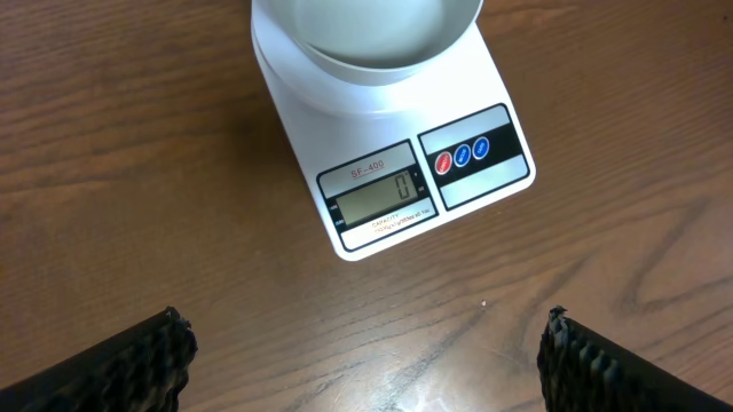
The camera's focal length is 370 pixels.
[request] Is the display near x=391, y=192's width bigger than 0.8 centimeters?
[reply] Yep.
